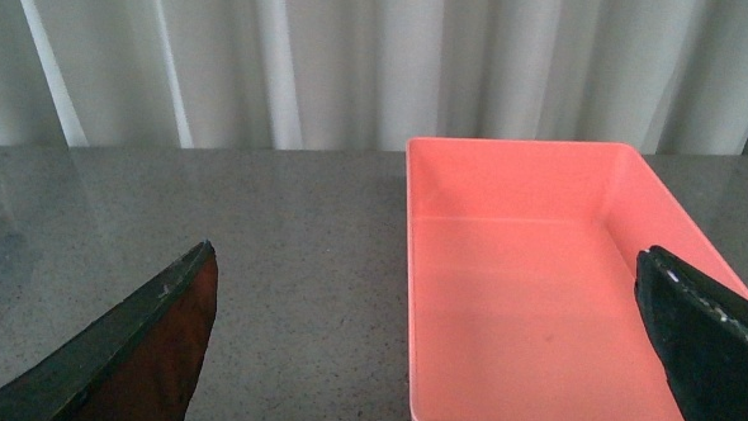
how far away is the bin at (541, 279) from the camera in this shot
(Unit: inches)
19.3

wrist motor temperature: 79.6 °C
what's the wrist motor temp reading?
79.6 °C

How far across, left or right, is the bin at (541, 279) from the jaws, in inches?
right by 6.0

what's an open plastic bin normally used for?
It's normally used for holding, sorting or carrying loose items.

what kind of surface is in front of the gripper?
It's a dark grey, speckled tabletop or similar flat surface.

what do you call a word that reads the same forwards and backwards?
It's called a palindrome.

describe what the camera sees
An empty coral-pink bin sits on a dark grey speckled surface in front of a pale grey curtain, with two dark gripper fingers at the left and right edges.

